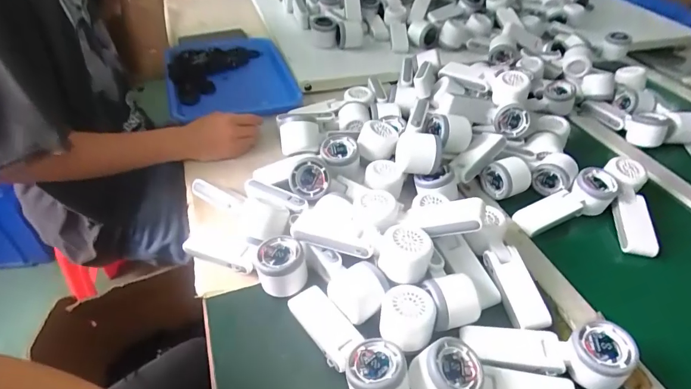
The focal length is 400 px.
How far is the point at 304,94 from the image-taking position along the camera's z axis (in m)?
0.909

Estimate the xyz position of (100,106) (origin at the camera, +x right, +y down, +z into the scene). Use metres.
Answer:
(-0.493, -0.177, 0.805)

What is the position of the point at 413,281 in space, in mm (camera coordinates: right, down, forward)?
(77, 99, 452)

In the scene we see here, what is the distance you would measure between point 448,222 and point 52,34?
68.4cm

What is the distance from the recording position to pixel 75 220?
79.1cm

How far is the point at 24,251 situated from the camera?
148.5 cm

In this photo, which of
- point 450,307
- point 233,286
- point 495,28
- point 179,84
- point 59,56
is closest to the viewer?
point 450,307

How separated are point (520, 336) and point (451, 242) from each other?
13.9cm

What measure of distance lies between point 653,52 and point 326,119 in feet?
3.573

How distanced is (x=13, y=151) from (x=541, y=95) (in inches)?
36.99

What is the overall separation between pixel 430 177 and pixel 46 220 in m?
0.781

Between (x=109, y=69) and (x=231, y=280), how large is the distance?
1.976 feet

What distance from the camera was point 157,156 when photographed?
66.4 centimetres

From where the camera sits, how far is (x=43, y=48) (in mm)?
638

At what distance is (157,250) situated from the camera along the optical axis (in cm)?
86.1

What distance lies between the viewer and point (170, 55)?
1070mm

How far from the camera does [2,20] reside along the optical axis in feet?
1.735

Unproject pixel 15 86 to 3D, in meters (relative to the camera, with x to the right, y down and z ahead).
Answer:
(-0.426, -0.139, 0.518)

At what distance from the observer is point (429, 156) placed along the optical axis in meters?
0.565

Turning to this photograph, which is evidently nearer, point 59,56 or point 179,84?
point 59,56

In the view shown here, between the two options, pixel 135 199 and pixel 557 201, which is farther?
pixel 135 199

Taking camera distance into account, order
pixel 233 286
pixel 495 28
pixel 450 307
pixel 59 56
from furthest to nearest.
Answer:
1. pixel 495 28
2. pixel 59 56
3. pixel 233 286
4. pixel 450 307

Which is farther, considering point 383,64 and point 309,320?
point 383,64
